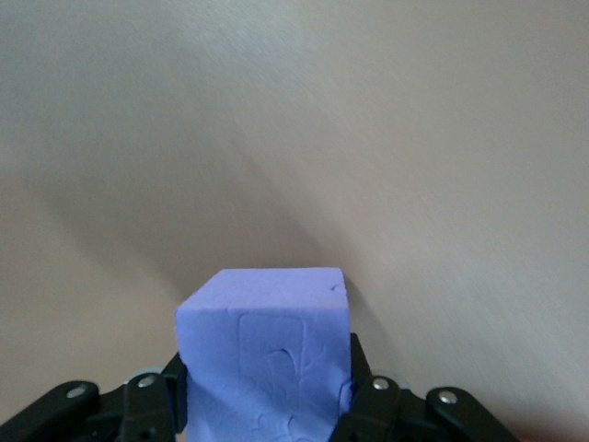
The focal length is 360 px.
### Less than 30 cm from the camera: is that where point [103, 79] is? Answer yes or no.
Yes

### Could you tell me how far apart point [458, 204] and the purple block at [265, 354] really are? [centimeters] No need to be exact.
12 cm

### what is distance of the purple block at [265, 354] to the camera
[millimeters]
119 mm

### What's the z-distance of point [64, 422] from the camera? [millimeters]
94 mm

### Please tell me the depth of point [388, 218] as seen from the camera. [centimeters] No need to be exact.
18 cm

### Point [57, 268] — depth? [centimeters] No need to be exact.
21 cm

